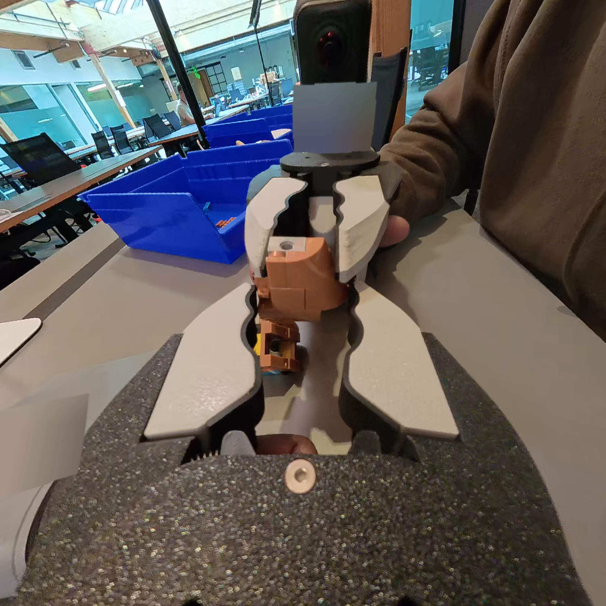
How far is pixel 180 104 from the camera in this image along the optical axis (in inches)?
170.91

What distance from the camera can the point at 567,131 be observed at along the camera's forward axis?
0.186 metres

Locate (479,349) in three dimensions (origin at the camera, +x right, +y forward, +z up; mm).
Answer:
(128, 185, -34)

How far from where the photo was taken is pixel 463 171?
0.306 meters

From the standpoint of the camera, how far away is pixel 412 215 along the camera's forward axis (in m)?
0.295

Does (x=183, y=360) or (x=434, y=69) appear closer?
(x=183, y=360)

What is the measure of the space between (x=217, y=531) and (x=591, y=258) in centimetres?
25.5

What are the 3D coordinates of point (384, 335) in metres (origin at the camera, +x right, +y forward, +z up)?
(0.029, 0.090, -0.012)

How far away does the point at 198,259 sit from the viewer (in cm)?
38.2

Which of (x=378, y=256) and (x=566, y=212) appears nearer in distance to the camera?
(x=566, y=212)

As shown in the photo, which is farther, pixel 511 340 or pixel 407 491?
pixel 511 340

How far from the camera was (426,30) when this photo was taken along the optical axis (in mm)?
3682

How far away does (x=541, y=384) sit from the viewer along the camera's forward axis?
160 mm

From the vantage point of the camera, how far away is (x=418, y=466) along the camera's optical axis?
52 mm

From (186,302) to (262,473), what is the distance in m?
0.290

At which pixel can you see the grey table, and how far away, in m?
(131,295), 0.345 m

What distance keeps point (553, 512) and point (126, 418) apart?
9.4 centimetres

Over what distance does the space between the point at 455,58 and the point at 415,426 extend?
0.955m
